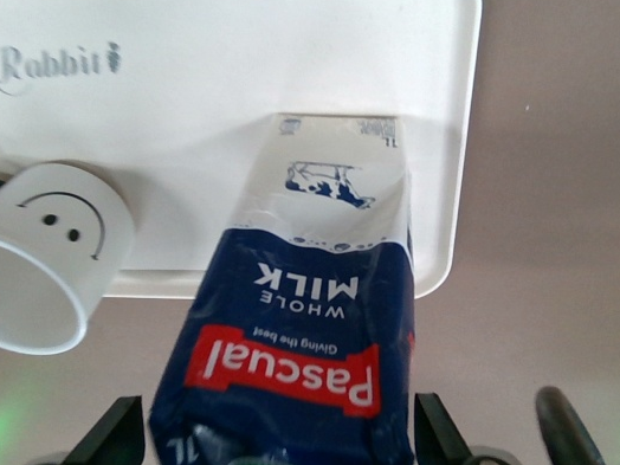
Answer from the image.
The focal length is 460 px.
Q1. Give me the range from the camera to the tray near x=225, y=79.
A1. The depth is 257 millimeters.

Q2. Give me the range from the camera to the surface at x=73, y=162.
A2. The depth is 301 millimeters.

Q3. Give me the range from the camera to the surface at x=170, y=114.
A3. The depth is 273 millimeters.

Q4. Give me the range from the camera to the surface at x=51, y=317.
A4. The depth is 278 millimeters.

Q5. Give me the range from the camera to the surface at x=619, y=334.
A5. The depth is 341 millimeters.

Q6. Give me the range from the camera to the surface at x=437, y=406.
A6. The depth is 136 millimeters.

